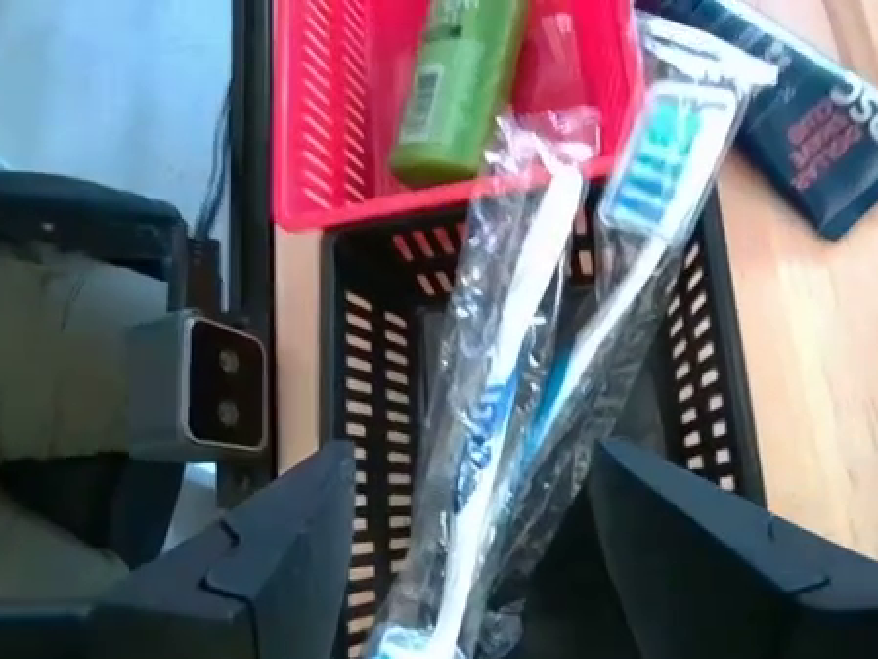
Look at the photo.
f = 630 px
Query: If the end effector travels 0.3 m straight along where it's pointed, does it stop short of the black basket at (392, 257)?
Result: No.
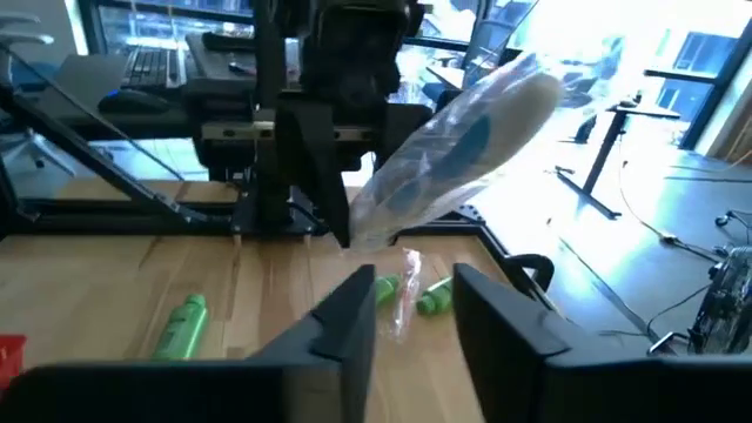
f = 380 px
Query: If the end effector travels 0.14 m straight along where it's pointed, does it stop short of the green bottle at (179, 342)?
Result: Yes.
